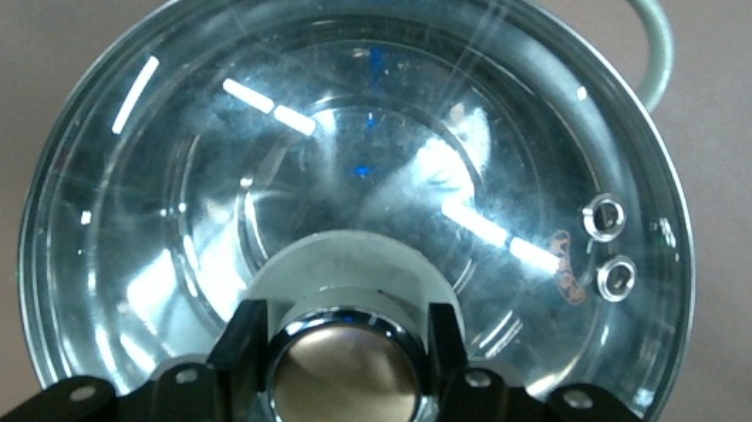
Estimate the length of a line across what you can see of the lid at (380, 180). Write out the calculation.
Physical size ~ 23.3 cm
Opposite edges: (40, 162), (682, 196)
Apparent size = sqrt((682 - 40)**2 + (196 - 162)**2) = 643 px
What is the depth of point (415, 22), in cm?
20.4
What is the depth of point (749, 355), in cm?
34.9
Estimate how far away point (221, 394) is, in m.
0.116
